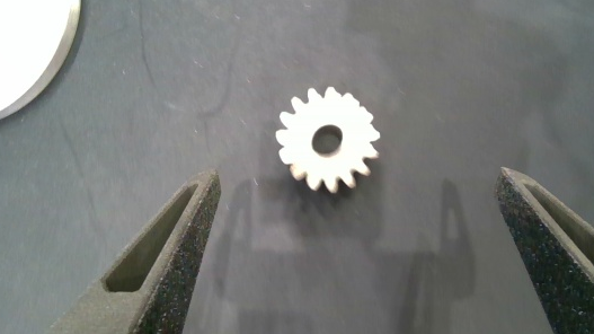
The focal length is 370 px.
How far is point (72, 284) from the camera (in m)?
0.19
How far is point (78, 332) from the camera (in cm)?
6.8
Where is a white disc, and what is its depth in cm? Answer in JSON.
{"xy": [17, 27], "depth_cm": 17.3}
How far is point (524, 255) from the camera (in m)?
0.11
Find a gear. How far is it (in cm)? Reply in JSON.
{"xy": [333, 115], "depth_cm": 15.4}
